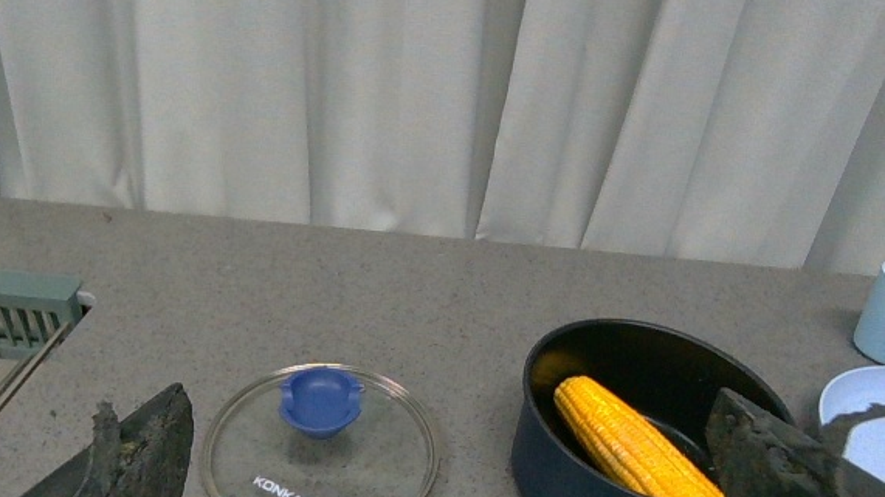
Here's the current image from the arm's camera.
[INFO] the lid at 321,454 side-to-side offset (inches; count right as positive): -2
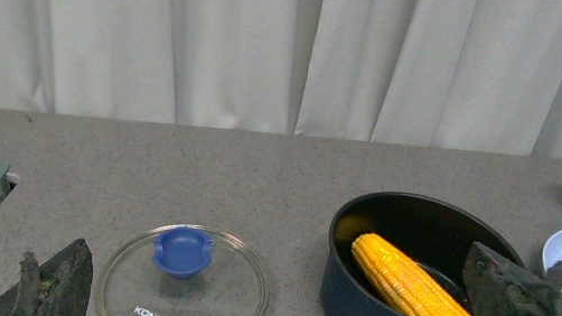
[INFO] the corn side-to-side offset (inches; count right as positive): 6
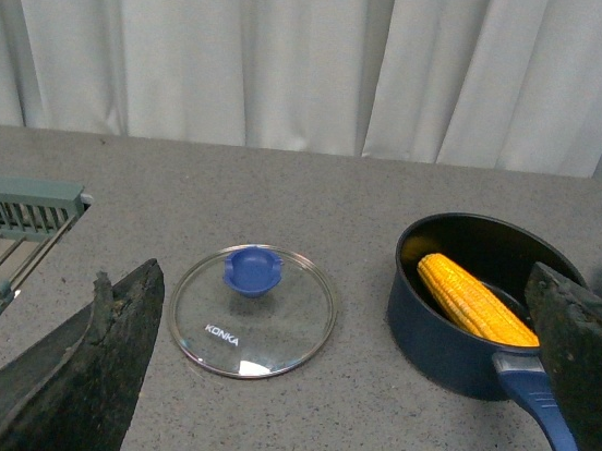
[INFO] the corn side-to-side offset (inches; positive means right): 6
